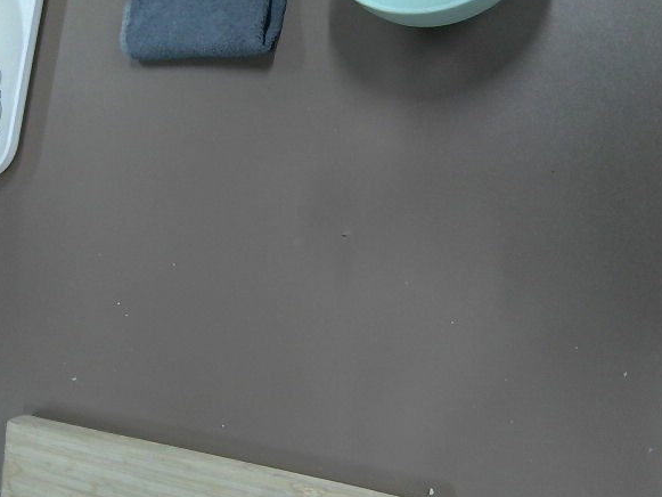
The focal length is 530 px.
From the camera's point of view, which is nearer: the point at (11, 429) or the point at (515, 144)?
The point at (515, 144) is closer.

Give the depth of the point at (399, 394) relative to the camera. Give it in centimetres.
It's about 31.5cm away.

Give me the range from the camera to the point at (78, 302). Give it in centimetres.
Roughly 40.6cm.

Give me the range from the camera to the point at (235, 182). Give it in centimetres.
Approximately 36.5cm.

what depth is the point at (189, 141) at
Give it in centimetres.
Roughly 38.0cm from the viewpoint.

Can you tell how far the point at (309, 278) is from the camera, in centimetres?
Estimated at 34.1cm.

